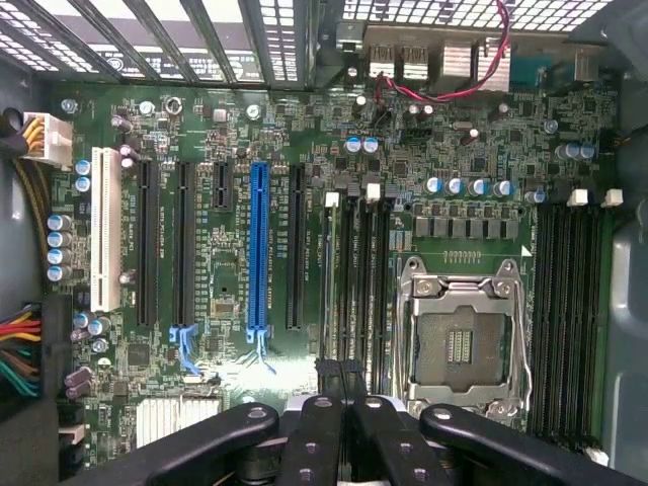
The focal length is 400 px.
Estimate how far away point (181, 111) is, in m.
0.219
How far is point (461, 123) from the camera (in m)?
0.224
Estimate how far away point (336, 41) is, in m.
0.197
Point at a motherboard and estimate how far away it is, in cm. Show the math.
Position in the image: (259, 235)
Edge pixels: (60, 274), (540, 275)
Size in the image = √((540 − 60)² + (275 − 274)²) = 480 px
Actual size ≈ 27.0 cm
Depth = focal length × actual size / size in the image = 400 × 27.0 / 480 = 22.5 cm
